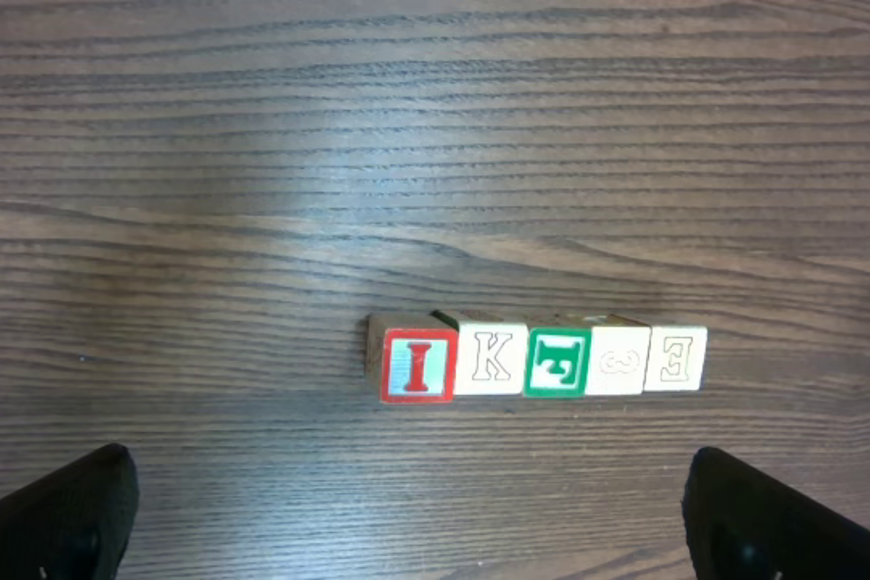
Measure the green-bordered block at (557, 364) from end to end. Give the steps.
Real size: about 2.9 cm
Edges: (554, 397), (561, 328)
Size in the image = sqrt((561 - 554)^2 + (397 - 328)^2) = 69 px
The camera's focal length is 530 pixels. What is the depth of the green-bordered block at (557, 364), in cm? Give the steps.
Distance = focal length * real size / size in the image = 530 * 2.9 / 69 = 22.3 cm
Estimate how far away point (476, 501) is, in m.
0.25
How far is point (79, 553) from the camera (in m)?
0.08
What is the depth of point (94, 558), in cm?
8.0
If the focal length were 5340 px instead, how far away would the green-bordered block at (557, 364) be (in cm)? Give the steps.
Distance = focal length * real size / size in the image = 5340 * 2.9 / 69 = 224.4 cm
